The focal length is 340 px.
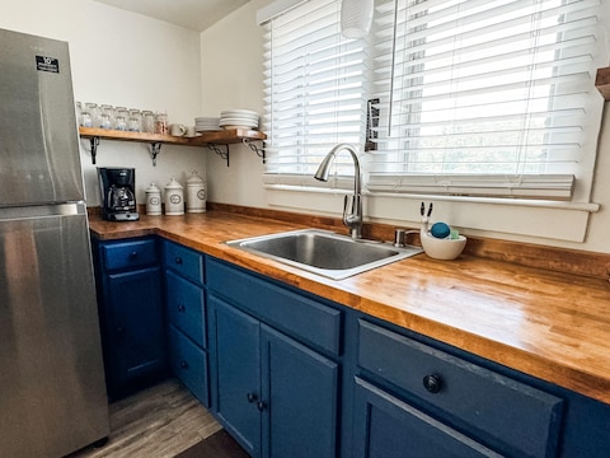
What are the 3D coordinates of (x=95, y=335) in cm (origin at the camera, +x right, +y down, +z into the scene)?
(-89, 45, 139)

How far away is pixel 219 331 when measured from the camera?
1.38m

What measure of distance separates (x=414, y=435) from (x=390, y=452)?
97 millimetres

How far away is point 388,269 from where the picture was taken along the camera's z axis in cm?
106

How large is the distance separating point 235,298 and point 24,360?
0.83m

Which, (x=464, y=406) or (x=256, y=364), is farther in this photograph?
(x=256, y=364)

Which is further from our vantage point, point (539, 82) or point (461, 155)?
point (461, 155)

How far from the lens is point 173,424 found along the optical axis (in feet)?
5.22

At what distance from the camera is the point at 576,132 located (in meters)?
1.03

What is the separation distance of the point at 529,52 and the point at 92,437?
7.13ft

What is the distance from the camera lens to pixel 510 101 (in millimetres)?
1107

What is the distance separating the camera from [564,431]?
578mm

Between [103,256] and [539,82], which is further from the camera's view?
[103,256]

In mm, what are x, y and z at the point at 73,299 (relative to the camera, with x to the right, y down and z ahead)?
(-929, 281, 1309)

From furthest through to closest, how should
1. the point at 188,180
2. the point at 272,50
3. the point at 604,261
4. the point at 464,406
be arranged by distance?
the point at 188,180 > the point at 272,50 > the point at 604,261 > the point at 464,406

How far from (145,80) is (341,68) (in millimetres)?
1382

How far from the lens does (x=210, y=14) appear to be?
2131 mm

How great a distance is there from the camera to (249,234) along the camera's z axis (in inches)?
61.1

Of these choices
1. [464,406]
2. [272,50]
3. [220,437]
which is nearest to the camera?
[464,406]

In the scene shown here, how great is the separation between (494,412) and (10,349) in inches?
60.7

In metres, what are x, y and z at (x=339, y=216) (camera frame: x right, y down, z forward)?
(0.17, -0.06, 1.67)

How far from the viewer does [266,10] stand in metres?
1.80

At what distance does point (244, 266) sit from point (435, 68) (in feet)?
3.29
